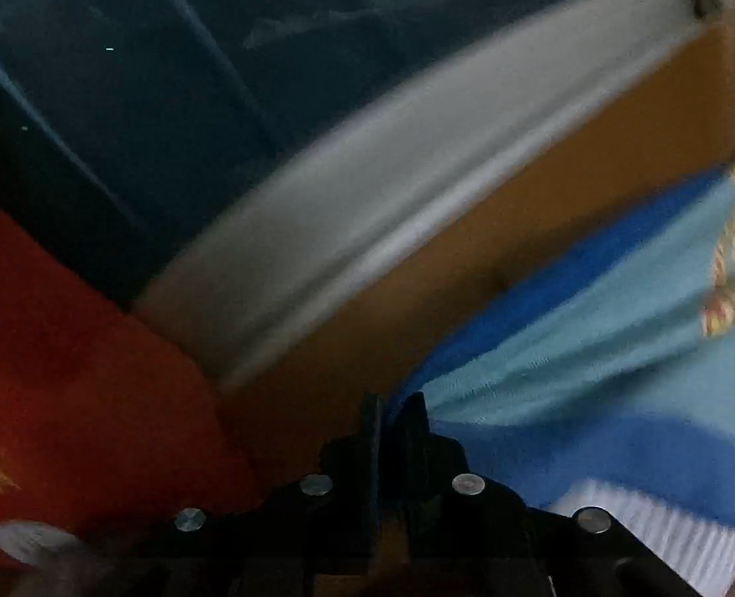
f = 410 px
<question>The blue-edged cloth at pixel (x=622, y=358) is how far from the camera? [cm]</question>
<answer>13.7</answer>
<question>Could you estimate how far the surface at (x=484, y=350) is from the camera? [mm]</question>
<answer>144</answer>
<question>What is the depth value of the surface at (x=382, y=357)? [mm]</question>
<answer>175</answer>
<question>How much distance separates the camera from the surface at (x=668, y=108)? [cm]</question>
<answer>18.9</answer>
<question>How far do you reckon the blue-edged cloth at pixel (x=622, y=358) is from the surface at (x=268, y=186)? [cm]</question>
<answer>17.8</answer>
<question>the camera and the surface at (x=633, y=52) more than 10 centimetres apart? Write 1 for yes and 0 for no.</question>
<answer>1</answer>
